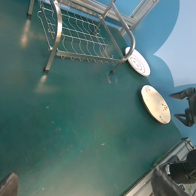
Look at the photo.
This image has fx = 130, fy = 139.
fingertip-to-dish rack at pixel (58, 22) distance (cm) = 29.1
